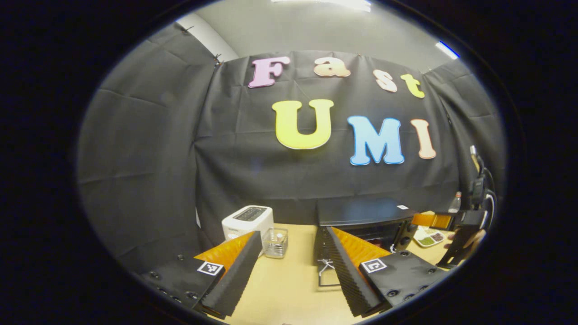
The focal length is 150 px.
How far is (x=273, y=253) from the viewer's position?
17.74 inches

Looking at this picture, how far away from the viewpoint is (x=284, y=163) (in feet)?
2.591

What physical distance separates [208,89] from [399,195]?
5.347ft

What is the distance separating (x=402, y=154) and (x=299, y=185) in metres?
0.702

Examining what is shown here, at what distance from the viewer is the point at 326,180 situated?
771 mm

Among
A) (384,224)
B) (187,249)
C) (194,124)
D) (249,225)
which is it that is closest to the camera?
(384,224)

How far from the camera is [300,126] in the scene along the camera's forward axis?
80.8 cm

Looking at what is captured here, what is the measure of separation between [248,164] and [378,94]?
3.425 ft

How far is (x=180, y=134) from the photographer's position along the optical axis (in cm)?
67.2

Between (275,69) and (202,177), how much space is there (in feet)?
3.416

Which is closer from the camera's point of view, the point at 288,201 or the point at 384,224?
the point at 384,224

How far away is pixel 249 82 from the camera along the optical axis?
88.3cm

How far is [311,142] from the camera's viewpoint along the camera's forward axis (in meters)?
0.773

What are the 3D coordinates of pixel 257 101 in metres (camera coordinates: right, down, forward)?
(-0.213, -0.476, 0.852)

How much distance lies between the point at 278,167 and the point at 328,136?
340mm

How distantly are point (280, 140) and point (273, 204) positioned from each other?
1.364ft

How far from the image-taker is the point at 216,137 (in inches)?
32.85

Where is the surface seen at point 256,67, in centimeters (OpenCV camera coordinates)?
(-27.3, -91.2, 90.5)

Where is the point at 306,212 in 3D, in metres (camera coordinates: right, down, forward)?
(0.100, 0.311, 0.791)

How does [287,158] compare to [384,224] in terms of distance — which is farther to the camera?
[287,158]

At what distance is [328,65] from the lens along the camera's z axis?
2.741ft

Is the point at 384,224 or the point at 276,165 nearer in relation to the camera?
the point at 384,224

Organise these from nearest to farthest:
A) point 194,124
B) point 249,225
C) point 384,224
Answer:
point 384,224, point 249,225, point 194,124
